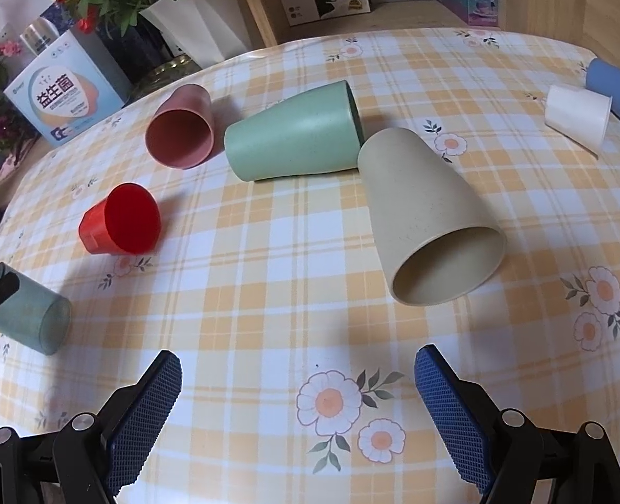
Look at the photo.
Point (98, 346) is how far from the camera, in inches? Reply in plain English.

9.2 inches, roughly.

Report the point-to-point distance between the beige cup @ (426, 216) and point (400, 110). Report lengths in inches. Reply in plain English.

About 7.7 inches, straight-line.

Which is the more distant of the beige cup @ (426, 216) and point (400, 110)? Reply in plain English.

Looks like point (400, 110).

